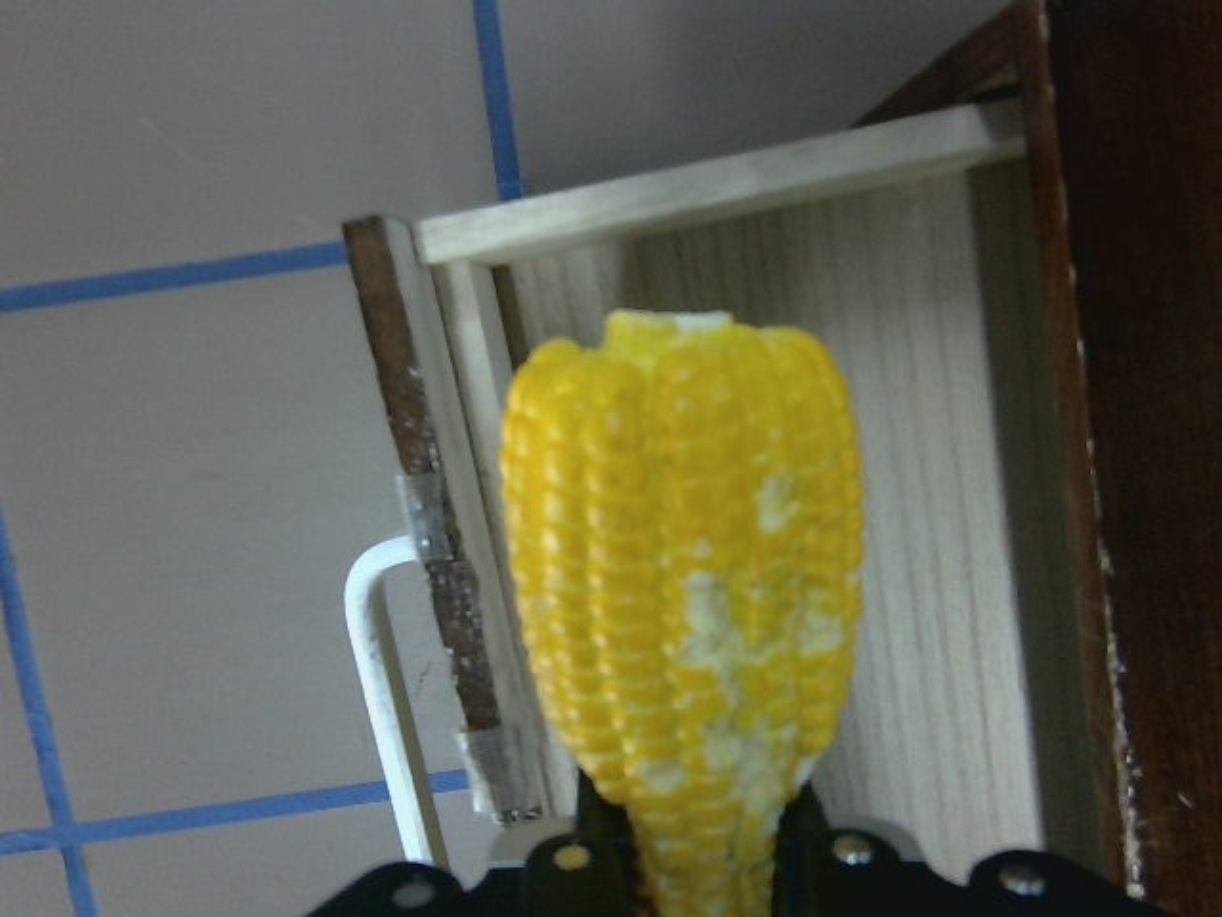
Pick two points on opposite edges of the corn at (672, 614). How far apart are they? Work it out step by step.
Actual size ≈ 4.5 cm
Edges: (520, 614), (856, 614)
Apparent size = 856 − 520 = 336 px
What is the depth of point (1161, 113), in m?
0.163
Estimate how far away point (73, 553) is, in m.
0.383
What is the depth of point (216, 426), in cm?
37.7
